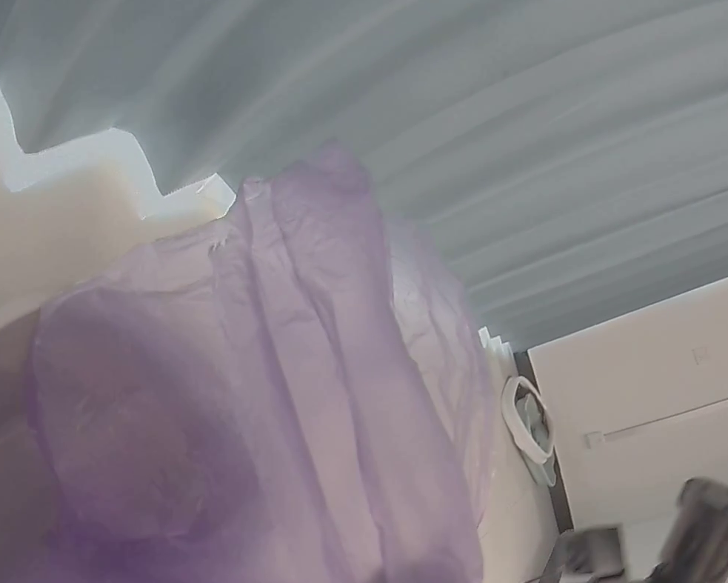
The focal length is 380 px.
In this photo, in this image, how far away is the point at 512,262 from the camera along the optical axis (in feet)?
3.300

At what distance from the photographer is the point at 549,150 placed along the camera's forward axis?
24.32 inches

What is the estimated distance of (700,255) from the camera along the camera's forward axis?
1.141 m

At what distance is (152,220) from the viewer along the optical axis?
55.1cm

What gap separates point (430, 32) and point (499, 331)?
129.4cm

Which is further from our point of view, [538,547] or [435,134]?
[538,547]

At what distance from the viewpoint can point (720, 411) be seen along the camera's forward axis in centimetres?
130.7

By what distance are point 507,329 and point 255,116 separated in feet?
4.424

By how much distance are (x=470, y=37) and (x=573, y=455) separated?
193.5 centimetres

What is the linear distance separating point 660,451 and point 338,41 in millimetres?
2089

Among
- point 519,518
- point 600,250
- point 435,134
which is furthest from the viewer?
point 519,518

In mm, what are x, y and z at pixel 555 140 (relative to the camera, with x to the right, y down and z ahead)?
(321, -274, 609)

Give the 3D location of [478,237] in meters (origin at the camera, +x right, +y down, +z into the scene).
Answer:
(0.268, -0.133, 0.888)

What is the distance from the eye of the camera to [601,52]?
16.67 inches

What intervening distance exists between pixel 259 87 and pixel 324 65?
0.080 meters

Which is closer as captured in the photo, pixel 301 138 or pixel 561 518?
pixel 301 138

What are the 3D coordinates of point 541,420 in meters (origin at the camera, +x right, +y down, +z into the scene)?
(0.878, 0.621, 1.691)

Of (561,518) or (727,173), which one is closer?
(727,173)

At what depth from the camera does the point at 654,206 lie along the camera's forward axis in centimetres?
80.7

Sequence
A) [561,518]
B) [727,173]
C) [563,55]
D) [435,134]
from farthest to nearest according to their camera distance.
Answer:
[561,518] > [727,173] > [435,134] > [563,55]

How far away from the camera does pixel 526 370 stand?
189.4 centimetres

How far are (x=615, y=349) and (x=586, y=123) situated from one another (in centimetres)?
152.8

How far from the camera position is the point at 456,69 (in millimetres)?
489
